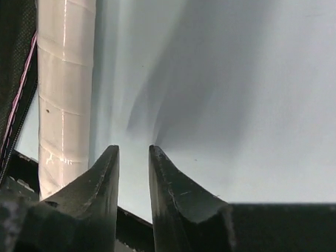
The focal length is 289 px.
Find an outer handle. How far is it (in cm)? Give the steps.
Location: (67, 65)
Edge pixels: (37, 69), (92, 69)
Apparent size = 92 − 37 = 55 px
True size ≈ 2.6 cm
Distance = focal length × true size ÷ apparent size = 289 × 2.6 ÷ 55 = 13.7 cm
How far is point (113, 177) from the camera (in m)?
0.110
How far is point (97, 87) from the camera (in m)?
0.160
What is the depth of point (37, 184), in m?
0.200
